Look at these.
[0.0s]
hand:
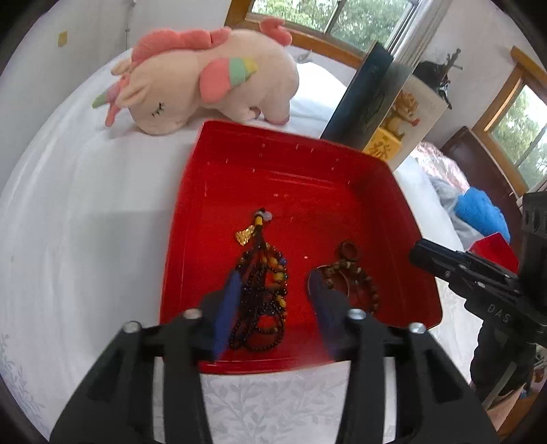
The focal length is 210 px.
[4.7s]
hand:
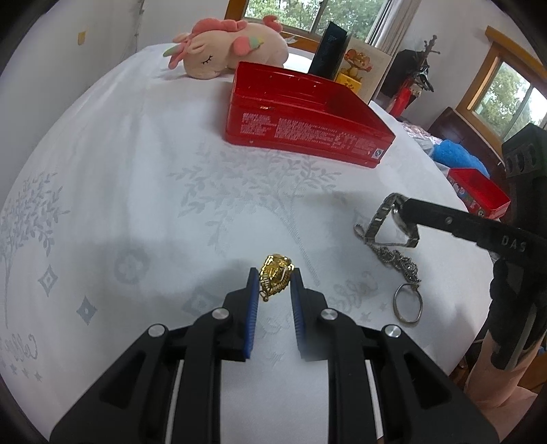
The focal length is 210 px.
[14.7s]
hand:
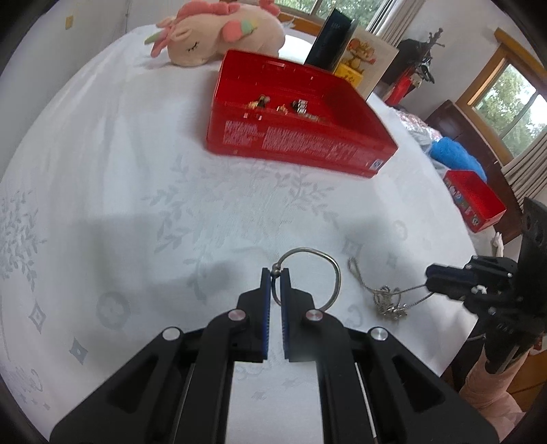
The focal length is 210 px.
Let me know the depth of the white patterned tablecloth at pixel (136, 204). 6.6 inches or so.
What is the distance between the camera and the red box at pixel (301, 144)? About 8.8 inches.
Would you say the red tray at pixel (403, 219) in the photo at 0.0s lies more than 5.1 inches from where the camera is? yes
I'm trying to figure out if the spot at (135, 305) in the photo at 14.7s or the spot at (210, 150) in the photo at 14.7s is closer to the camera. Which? The spot at (135, 305) in the photo at 14.7s is in front.
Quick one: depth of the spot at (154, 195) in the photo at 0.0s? I'd say 8.1 inches.
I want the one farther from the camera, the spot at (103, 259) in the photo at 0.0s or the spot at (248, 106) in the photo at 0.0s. The spot at (248, 106) in the photo at 0.0s is more distant.
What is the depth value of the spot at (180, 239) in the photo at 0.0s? I'd say 6.4 inches.
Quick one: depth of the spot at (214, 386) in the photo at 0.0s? Somewhere near 5.1 inches.
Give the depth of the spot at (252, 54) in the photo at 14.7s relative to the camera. Looks like 11.2 inches.
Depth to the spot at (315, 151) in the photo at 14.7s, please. 9.3 inches or so.
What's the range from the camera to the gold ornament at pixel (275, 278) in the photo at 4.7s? Maybe 4.7 inches.
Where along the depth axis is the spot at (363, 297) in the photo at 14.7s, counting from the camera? Around 7.6 inches.
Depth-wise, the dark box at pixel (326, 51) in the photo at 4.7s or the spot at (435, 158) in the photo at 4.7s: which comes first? Going with the dark box at pixel (326, 51) in the photo at 4.7s.
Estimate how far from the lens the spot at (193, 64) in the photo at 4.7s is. Looks like 13.3 inches.
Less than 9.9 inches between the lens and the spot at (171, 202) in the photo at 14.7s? yes
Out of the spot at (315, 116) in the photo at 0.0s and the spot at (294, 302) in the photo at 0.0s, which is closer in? That's the spot at (294, 302) in the photo at 0.0s.
